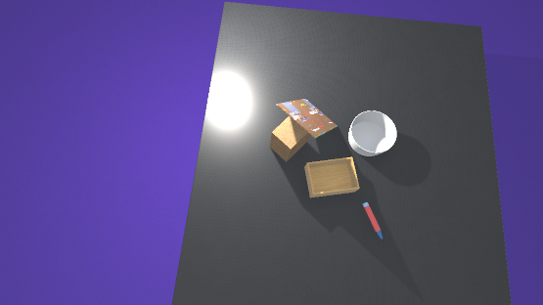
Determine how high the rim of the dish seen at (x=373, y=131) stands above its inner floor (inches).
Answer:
2
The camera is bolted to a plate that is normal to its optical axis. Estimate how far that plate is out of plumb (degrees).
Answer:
69
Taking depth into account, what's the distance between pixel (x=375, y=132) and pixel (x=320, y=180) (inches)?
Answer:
10
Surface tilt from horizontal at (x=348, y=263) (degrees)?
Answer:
0
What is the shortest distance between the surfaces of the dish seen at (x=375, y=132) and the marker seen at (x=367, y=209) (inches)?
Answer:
6
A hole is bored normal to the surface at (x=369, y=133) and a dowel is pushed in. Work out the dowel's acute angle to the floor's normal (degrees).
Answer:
0
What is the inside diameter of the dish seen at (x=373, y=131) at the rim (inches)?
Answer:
5
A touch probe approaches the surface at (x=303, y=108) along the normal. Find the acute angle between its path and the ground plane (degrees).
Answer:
44
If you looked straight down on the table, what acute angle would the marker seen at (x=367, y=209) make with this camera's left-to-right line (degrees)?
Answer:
69
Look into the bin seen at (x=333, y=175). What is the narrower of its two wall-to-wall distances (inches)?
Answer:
4
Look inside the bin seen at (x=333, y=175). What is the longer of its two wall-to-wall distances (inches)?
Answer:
5
